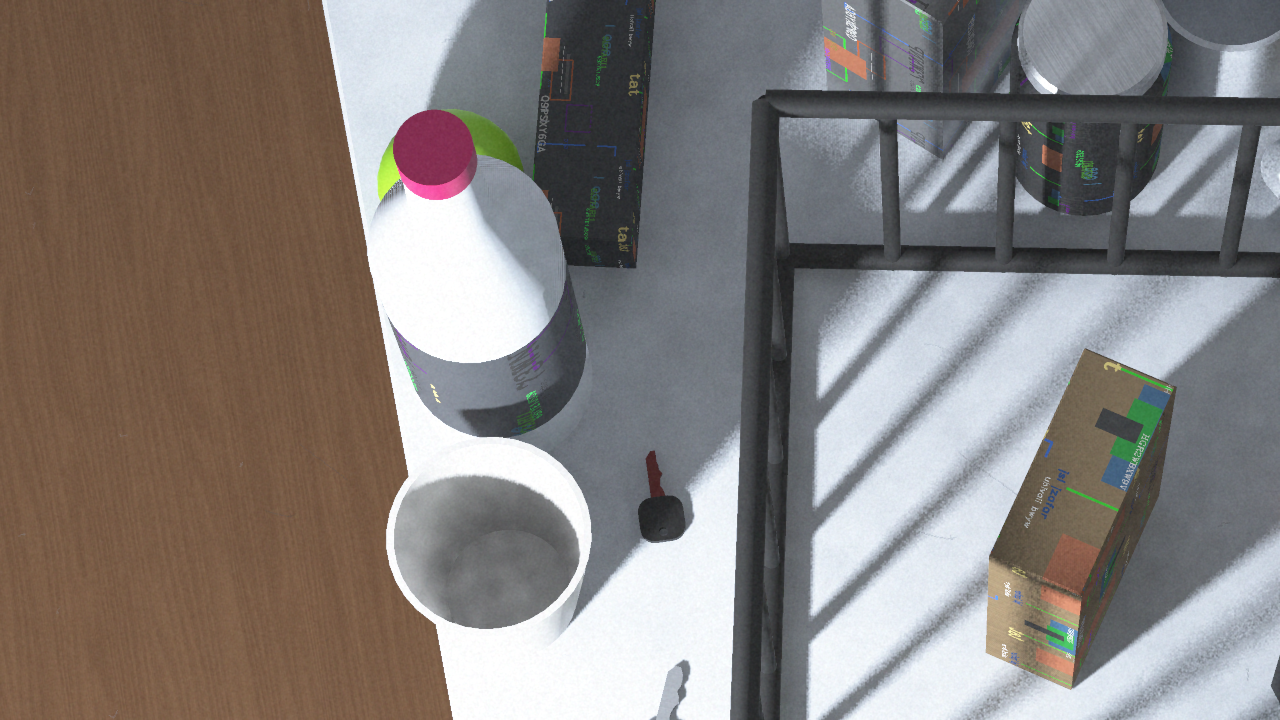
So is point x=1098, y=160 further from the camera than 0.9m, would you say? Return JSON.
Answer: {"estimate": true}
Can you measure the jar at x=1087, y=66 to the bottle at x=478, y=291 (meters)? Return JSON.
Answer: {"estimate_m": 0.27}
Give me the depth of the bottle at x=478, y=291. Answer in meters. Return JSON.
Answer: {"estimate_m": 1.84}
What's the depth of the key at x=660, y=509 in this frame (meters)? Return JSON.
Answer: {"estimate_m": 2.02}
